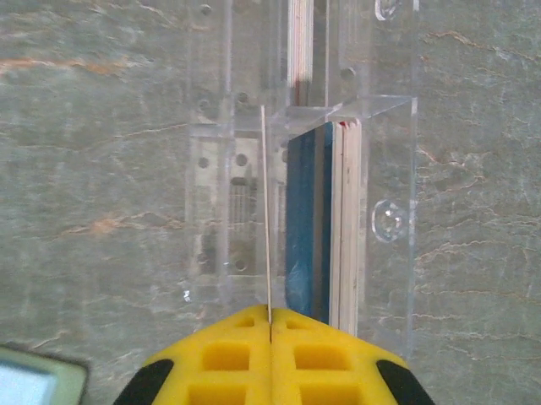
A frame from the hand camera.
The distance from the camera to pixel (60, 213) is 20.6 cm.
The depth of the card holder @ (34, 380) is 19.7 cm.
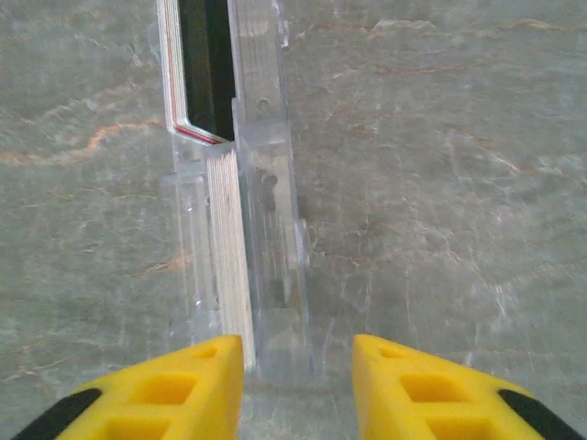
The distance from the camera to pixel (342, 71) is 23.6 cm.
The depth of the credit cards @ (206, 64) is 16.2 cm.
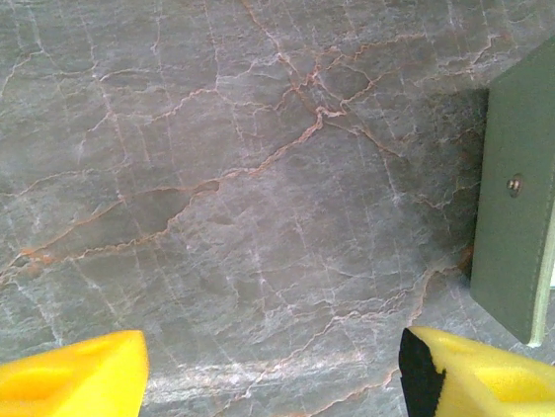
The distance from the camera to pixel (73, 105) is 13.6 cm.
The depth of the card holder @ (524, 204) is 13.9 cm.
